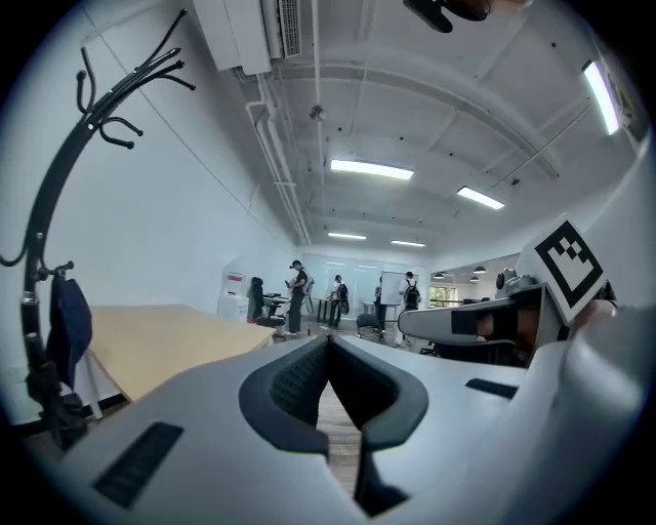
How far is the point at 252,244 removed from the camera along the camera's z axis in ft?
8.425

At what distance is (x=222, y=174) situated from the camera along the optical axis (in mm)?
1576

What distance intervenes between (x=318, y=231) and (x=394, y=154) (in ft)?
10.788

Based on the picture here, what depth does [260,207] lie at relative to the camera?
267.8 centimetres

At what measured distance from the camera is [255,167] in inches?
88.30

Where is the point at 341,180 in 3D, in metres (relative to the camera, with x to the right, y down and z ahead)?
(0.320, -1.894, 3.423)

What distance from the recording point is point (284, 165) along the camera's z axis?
6.839 ft

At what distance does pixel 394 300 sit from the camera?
3487mm

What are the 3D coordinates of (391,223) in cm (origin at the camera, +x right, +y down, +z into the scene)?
(202.0, -123.2, 473.6)

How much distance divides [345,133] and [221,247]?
8.895 feet

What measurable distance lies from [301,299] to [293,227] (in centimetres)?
244.1

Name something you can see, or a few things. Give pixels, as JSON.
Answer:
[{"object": "stand", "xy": [42, 220]}]

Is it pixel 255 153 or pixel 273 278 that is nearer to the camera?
pixel 255 153

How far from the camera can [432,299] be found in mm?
4186

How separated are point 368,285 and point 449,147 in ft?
13.189

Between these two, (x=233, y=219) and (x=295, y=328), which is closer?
(x=233, y=219)

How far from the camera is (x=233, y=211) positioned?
1938 mm

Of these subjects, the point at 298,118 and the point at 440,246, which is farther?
the point at 440,246
